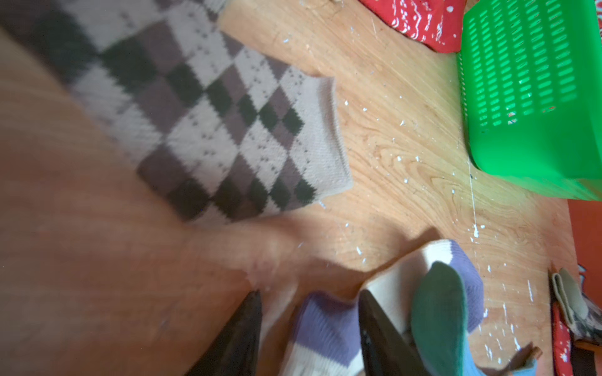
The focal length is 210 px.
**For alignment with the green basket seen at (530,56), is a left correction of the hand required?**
no

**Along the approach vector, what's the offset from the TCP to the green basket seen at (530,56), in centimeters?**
15.7

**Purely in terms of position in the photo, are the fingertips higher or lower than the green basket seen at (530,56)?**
lower

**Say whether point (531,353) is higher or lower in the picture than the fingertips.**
lower

